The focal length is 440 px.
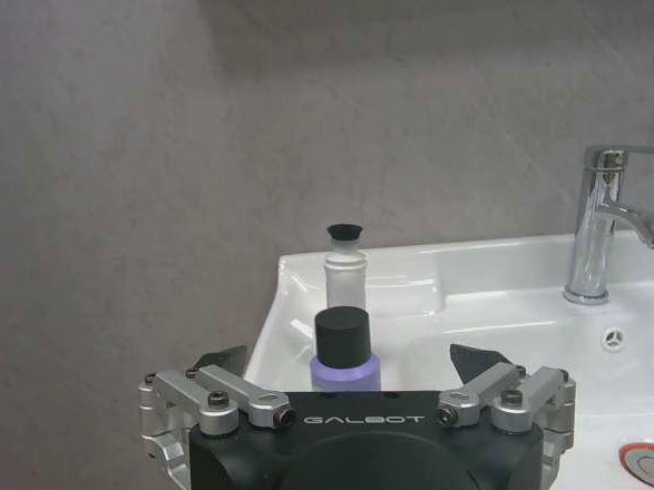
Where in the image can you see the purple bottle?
(344, 348)

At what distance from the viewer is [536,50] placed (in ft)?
1.761

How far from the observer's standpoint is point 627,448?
0.454m

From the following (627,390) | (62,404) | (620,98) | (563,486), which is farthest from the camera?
(62,404)

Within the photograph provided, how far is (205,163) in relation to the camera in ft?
1.918

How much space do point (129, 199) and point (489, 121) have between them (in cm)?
48.9

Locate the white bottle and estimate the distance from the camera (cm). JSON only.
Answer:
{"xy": [344, 271], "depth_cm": 38.2}

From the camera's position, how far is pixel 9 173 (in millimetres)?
596

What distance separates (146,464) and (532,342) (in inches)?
25.01

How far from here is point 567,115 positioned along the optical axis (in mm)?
555

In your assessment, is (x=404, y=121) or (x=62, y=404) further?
(x=62, y=404)

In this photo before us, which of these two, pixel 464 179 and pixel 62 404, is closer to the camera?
pixel 464 179

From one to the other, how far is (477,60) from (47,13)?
0.536 meters

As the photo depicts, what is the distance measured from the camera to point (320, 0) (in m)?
0.530

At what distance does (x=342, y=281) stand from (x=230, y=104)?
1.021 ft

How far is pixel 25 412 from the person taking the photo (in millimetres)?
697

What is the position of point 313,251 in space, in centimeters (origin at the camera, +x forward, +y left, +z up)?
(61.0, 1.8, -0.9)

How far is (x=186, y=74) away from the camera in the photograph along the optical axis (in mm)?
557

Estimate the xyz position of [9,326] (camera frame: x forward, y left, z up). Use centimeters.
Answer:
(65.5, 48.0, -12.4)
